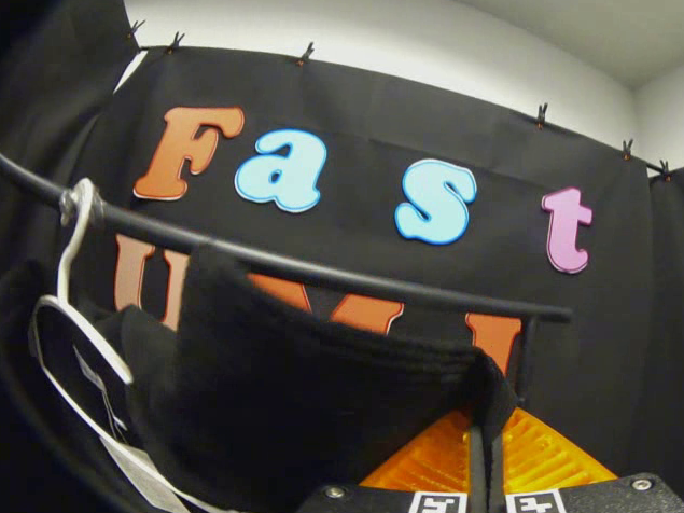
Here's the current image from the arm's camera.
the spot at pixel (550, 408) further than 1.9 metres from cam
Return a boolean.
False
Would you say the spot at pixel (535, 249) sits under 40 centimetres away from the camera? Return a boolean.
False
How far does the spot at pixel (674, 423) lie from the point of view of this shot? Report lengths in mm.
571 millimetres
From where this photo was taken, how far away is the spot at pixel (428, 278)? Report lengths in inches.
33.9 inches
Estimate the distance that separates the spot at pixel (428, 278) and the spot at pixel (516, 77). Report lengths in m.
1.618 metres
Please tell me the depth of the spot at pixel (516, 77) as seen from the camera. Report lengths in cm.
157.2 centimetres
